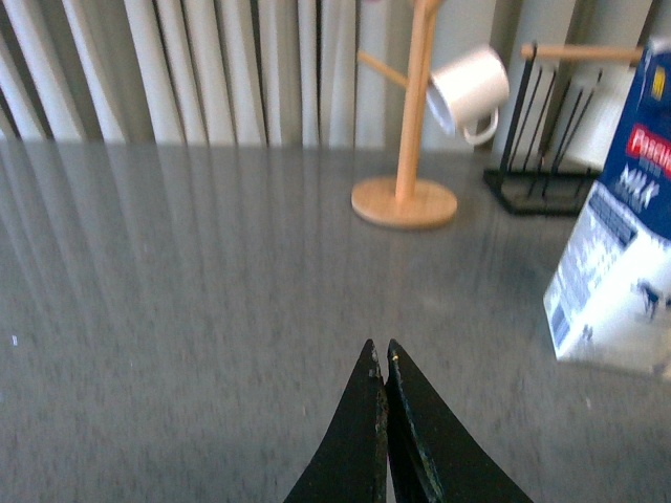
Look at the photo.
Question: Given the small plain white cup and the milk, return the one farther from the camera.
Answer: small plain white cup

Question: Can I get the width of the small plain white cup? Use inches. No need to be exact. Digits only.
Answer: 3

